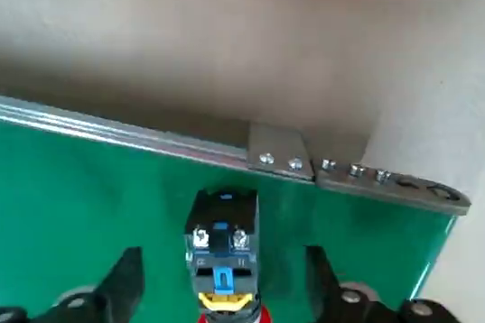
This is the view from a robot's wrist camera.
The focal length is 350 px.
> Distance of the green tray near (52, 203) from the gripper fingertips? Use cm.
Approximately 10.2 centimeters.
